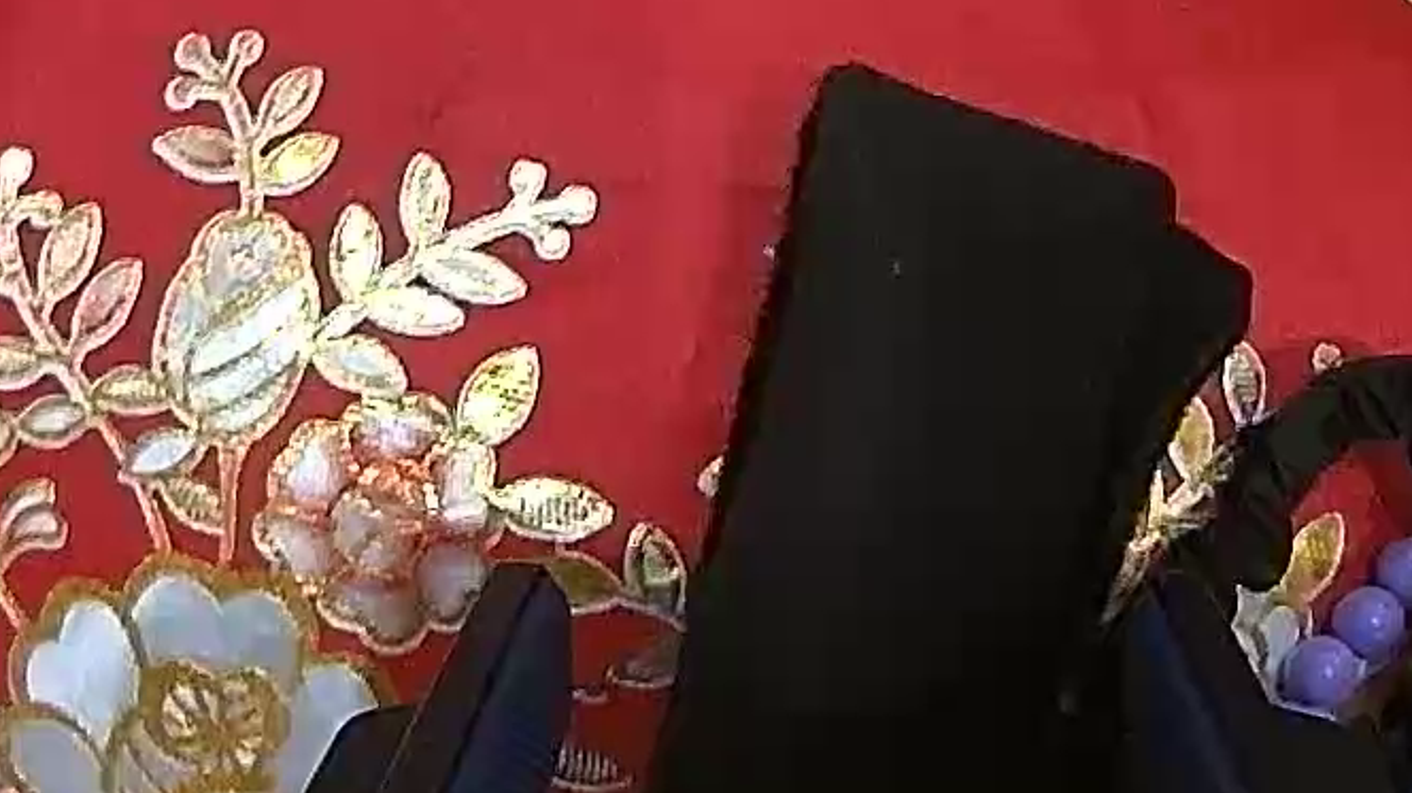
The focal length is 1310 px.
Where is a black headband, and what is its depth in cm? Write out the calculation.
Location: (923, 604)
Endpoints: (695, 567), (1091, 665)
Apparent size = sqrt((1091 - 695)**2 + (665 - 567)**2) = 408 px
Real size ~ 4.1 cm
Distance = focal length * real size / apparent size = 1310 * 4.1 / 408 = 13.2 cm
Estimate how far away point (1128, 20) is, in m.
0.167
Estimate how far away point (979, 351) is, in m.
0.128
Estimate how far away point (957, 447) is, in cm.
12.6
